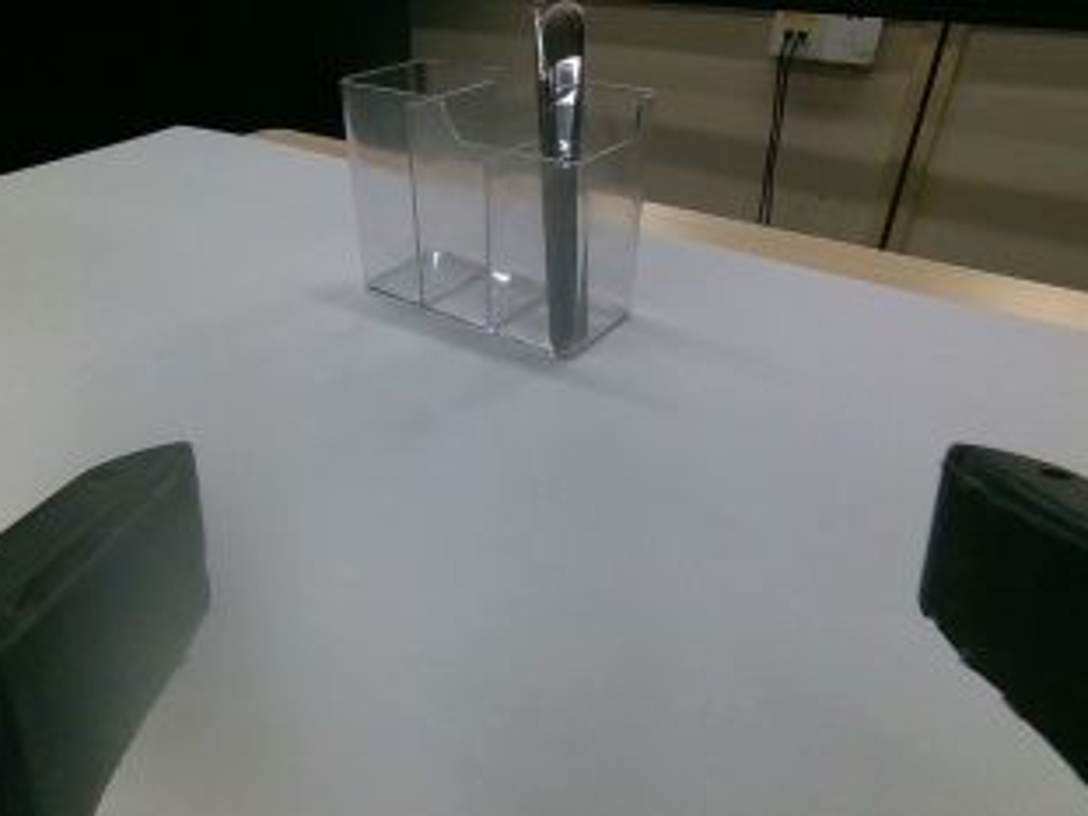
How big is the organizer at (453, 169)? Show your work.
Actual span: about 13.2 cm
Opposite edges: (354, 193), (636, 222)
Apparent span = sqrt((636 - 354)^2 + (222 - 193)^2) = 283 px
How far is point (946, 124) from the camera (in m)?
1.25
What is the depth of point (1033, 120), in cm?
118.7
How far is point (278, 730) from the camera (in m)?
0.19
